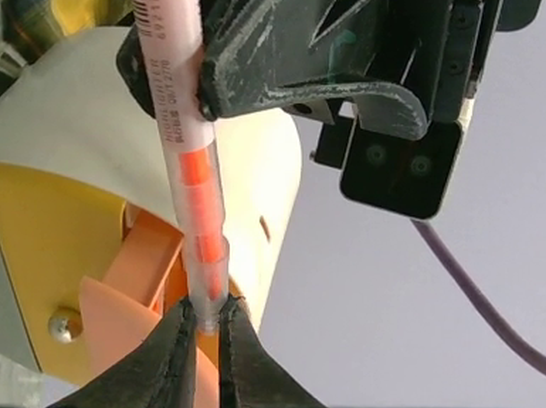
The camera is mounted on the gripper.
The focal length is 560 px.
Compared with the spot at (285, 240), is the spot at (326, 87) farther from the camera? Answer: no
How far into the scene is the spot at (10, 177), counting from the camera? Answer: 0.28 meters
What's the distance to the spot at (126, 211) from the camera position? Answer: 0.28 meters
